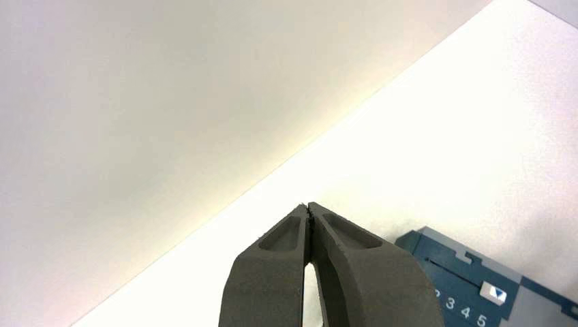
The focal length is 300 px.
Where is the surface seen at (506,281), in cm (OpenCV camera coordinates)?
(22.1, 11.8, 29.5)

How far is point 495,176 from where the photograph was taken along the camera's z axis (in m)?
0.415

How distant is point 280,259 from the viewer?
3.24 inches

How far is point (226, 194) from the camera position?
1.363 feet

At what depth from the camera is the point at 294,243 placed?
94 mm

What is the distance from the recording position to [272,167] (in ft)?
1.457

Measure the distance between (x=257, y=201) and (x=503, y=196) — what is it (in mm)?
344

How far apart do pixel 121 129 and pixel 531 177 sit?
0.507 m

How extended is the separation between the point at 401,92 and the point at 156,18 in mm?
399

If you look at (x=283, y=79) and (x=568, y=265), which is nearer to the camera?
(x=283, y=79)

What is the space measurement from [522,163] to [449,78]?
0.562ft

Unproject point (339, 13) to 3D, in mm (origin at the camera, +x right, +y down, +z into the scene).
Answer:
(51, -152, 294)

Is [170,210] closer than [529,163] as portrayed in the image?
Yes

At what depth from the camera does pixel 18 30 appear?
0.163 meters

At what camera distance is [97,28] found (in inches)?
7.15

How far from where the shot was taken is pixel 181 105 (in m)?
0.257

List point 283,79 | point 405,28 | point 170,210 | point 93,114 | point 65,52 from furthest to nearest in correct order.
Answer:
point 405,28, point 170,210, point 283,79, point 93,114, point 65,52

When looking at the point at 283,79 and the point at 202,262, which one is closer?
the point at 283,79

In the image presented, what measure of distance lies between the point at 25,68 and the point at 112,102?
5.1 centimetres

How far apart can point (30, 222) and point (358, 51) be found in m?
0.378

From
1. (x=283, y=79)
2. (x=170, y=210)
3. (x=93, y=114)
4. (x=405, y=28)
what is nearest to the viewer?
(x=93, y=114)

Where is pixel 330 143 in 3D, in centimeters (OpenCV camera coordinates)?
(6.6, -3.4, 46.5)

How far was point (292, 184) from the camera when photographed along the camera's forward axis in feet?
1.462
